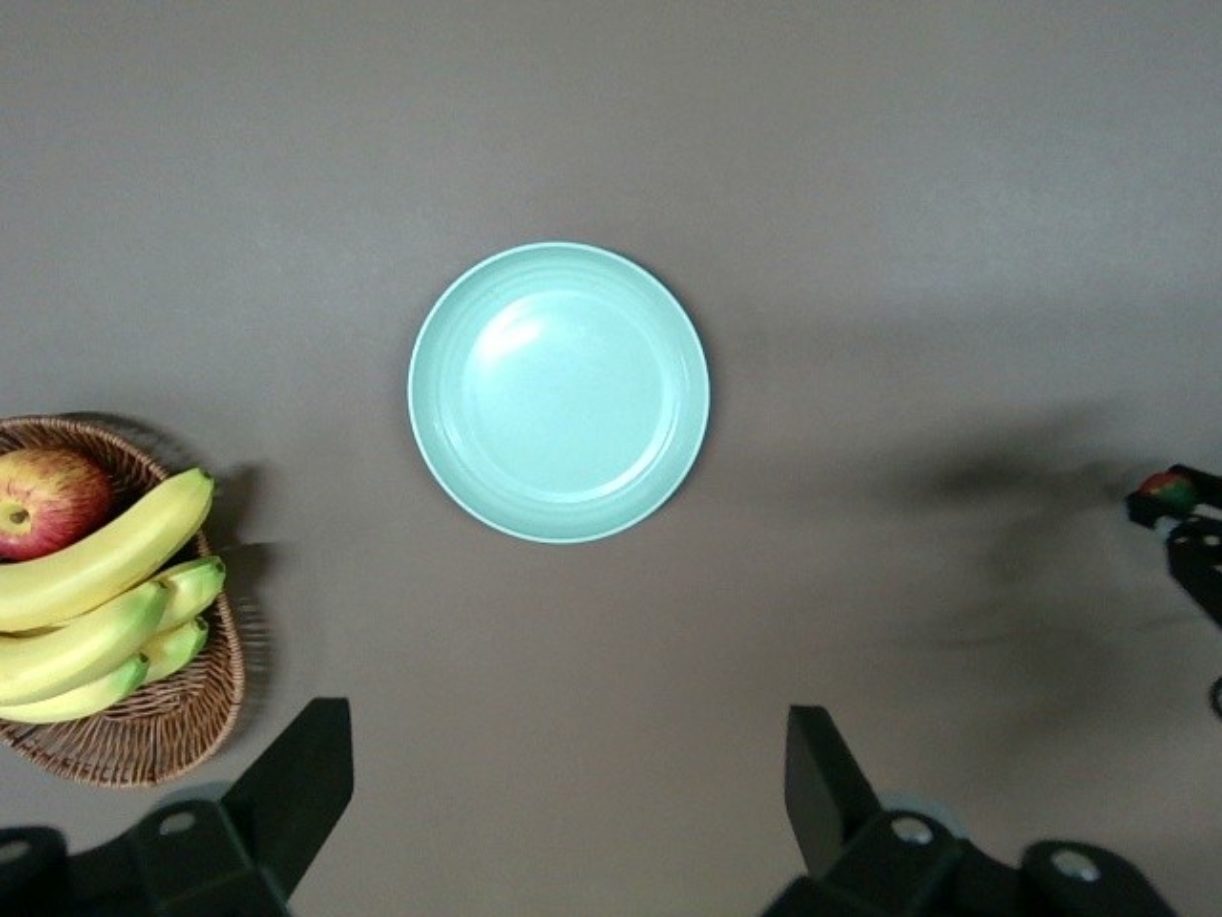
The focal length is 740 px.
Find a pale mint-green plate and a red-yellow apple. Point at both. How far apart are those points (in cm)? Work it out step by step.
Pale mint-green plate: at (558, 390), depth ≈ 50.4 cm
Red-yellow apple: at (46, 501), depth ≈ 46.0 cm
Difference across the image ≈ 32.6 cm
Depth difference = 50.4 - 46.0 = 4.4 cm
Straight-line distance = √(difference across the image² + depth difference²) = √(32.6² + 4.4²) = 32.9 cm
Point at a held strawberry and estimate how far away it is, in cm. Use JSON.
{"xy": [1167, 497], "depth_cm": 45.0}
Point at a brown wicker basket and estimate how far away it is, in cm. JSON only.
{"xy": [136, 742], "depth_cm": 55.5}
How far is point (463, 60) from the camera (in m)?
0.468
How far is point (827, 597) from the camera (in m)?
0.539
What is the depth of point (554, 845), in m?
0.587
